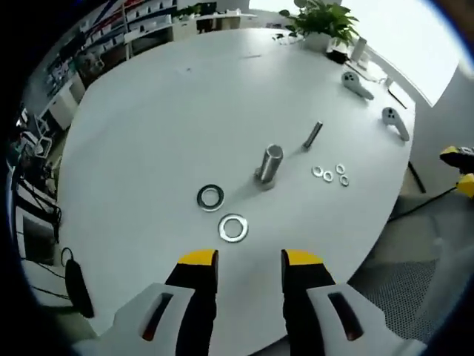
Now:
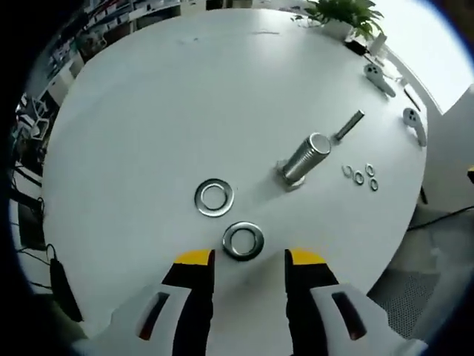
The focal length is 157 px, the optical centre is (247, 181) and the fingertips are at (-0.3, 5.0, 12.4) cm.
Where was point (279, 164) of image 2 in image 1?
[257, 170]
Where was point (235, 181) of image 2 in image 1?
[226, 185]
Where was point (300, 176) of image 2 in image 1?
[271, 178]
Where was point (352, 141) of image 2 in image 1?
[325, 145]
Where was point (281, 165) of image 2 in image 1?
[258, 171]
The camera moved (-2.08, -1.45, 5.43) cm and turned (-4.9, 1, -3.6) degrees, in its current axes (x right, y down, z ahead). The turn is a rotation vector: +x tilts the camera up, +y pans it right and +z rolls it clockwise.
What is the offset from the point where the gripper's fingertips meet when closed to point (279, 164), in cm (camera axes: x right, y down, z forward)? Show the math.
Match in image 1: (257, 170)
Lens distortion: small
With the camera's turn undone = (257, 170) rotated by (4.9, -1, 3.6) degrees = (255, 157)
Disparity in x = 255 - 279 = -24 px
Pixels from centre = 255 - 247 = 8 px
Depth = (focal length * move right - pixels from centre * move ahead) / disparity = (157 * (-2.08) - 8 * 5.43) / (-24) = (-326.56 - 43.44) / (-24) = -370 / (-24) = 15.4 cm
Right of the camera = (x - centre x) * depth / focal length = (279 - 247) * 15.4 / 157 = 3.1 cm
Down from the camera = (y - centre y) * depth / focal length = (164 - 181) * 15.4 / 157 = -1.7 cm
From the fingertips = (right, down, depth) - fingertips = (3.1, -1.7, 15.4) - (-0.3, 5.0, 12.4) = (3.4, -6.7, 3.0) cm
Between the fingers? no
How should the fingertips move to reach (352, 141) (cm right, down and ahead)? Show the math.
Match in image 1: (325, 145)
Lens distortion: too large to triangulate
Depth: about 18.8 cm
Right of the camera: about 15.6 cm
Down from the camera: about -5.9 cm
From the fingertips = (right, down, depth) - fingertips = (15.6, -5.9, 18.8) - (-0.3, 5.0, 12.4) = (15.9, -10.9, 6.4) cm
Between the fingers? no
